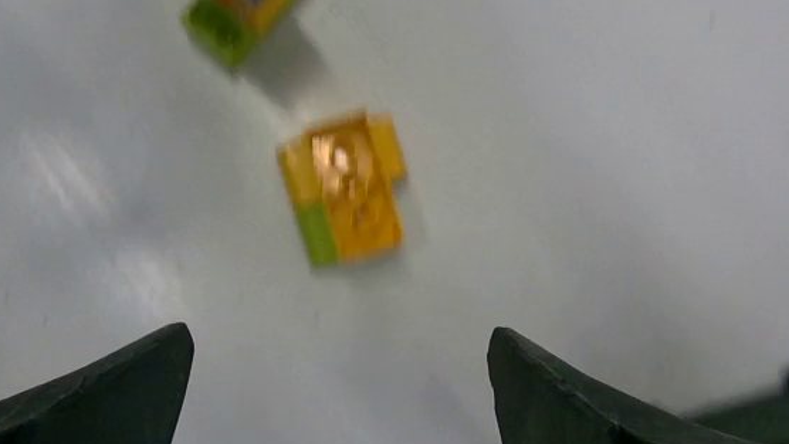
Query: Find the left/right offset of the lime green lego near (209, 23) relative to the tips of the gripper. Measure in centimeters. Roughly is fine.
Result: 7cm left.
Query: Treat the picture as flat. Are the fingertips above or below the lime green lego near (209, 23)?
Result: Below.
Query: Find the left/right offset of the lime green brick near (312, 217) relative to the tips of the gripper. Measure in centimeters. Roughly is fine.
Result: 2cm left.
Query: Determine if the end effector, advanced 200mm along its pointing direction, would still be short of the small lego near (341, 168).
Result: No.
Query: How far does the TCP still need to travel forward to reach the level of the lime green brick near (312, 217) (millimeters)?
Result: ~113mm.
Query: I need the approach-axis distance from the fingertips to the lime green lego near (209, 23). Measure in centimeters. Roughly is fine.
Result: ~18cm.
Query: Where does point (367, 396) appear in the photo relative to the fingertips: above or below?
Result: Below.
